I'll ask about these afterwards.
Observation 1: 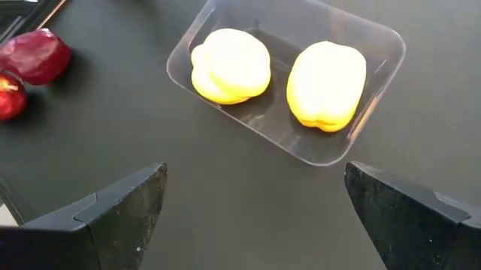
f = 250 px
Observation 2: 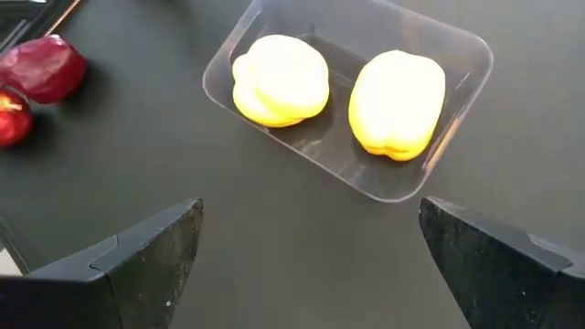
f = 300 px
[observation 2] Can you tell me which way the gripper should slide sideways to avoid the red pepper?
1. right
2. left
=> 1.
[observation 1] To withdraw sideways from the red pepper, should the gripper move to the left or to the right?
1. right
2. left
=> 1.
